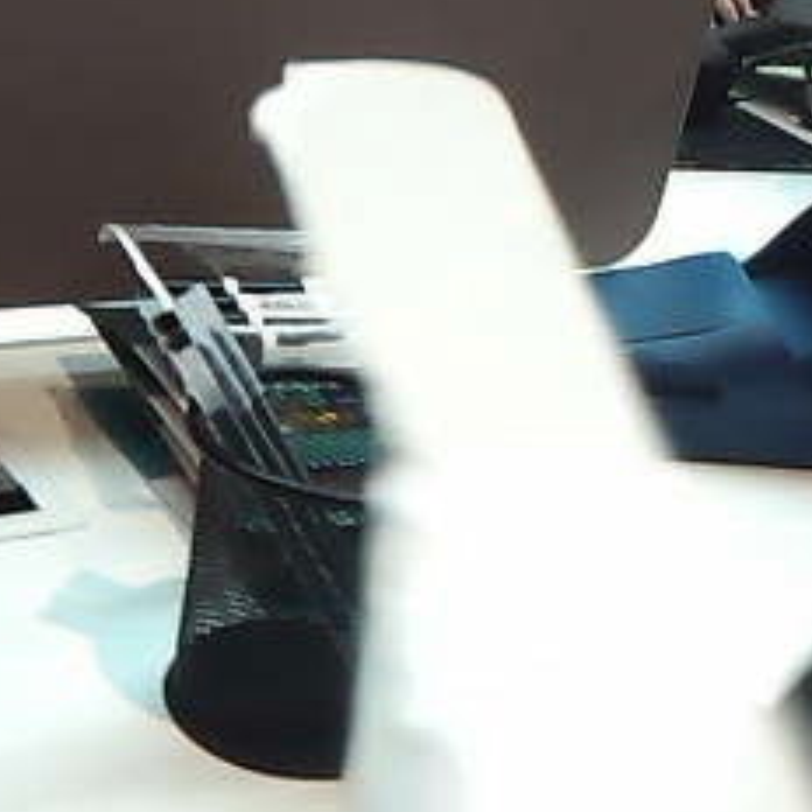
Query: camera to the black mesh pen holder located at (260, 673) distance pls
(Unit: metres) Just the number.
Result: 0.493
